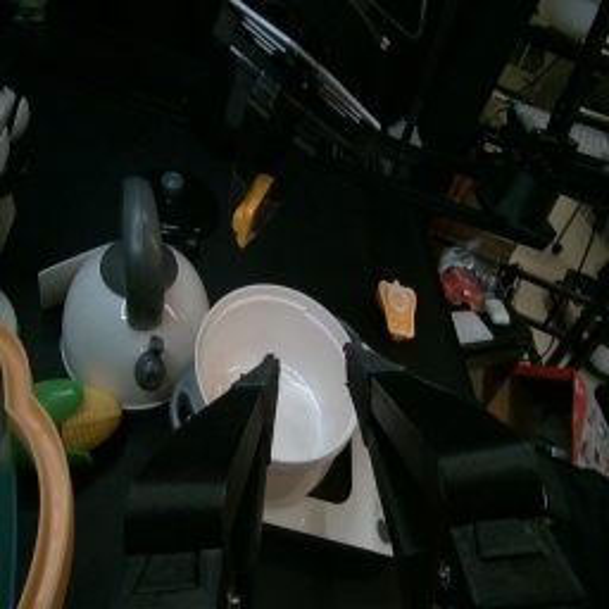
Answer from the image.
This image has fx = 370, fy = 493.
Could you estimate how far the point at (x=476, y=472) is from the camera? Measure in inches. 2.8 in
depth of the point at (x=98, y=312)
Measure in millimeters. 266 mm
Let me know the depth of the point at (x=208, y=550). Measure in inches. 2.7 in
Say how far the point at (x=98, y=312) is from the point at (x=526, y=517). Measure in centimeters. 27.4 cm
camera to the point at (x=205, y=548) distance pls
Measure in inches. 2.7 in
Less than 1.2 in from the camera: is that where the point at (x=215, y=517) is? no
